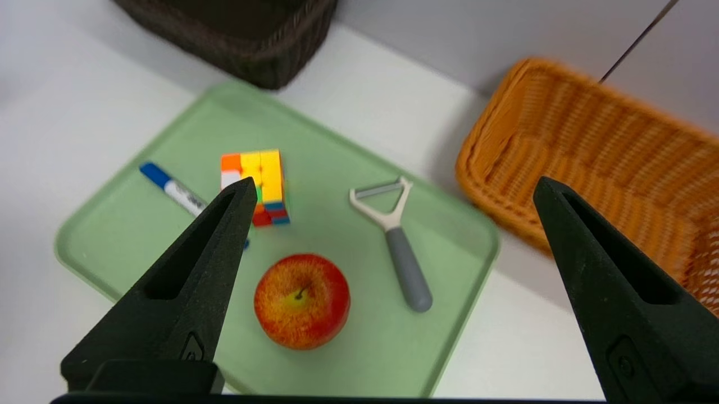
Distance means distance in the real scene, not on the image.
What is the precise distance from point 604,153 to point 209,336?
1.487ft

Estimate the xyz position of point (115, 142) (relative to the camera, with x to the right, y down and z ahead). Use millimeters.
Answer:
(-281, -70, 411)

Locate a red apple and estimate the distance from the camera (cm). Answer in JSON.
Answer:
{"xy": [302, 300], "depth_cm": 28.4}

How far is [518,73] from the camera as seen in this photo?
1.216ft

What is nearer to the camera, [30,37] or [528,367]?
[528,367]

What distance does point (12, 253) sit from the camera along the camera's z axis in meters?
0.35

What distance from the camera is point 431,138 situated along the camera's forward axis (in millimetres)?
442

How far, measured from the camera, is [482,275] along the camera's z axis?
365 millimetres

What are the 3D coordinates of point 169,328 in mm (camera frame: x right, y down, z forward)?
(-35, 22, 65)

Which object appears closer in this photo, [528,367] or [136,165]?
[528,367]

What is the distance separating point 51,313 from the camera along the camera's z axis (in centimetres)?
33.1

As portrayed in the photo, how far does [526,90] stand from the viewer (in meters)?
0.40

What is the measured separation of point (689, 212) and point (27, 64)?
798 mm

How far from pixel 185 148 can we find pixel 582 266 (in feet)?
1.38

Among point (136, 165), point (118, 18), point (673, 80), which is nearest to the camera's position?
point (673, 80)

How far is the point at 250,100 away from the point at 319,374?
0.32 metres

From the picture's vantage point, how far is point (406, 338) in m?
0.34

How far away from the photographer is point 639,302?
71 millimetres

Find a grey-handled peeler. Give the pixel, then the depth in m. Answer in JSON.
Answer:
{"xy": [401, 263], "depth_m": 0.354}
